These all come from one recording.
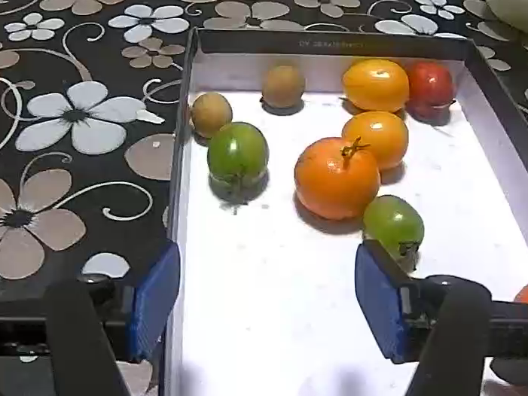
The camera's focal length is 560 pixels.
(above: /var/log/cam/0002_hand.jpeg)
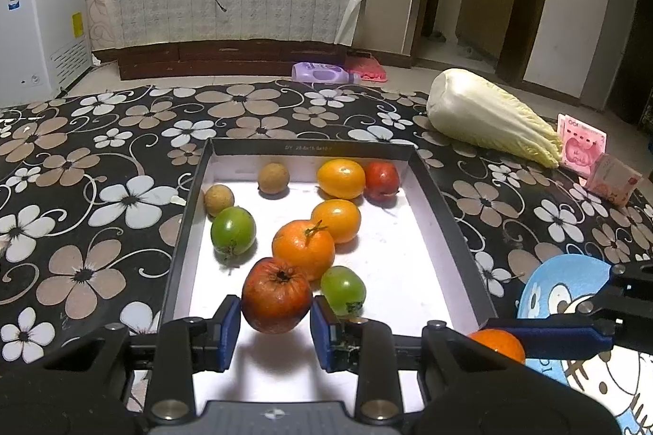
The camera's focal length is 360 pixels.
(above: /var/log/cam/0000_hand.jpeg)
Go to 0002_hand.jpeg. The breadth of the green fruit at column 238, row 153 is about 3 centimeters.
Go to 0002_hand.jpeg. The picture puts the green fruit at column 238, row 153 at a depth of 26 centimeters.
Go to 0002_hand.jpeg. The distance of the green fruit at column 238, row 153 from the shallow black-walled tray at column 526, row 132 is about 15 centimeters.
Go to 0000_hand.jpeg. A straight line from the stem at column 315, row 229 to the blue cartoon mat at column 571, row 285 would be 22 centimeters long.
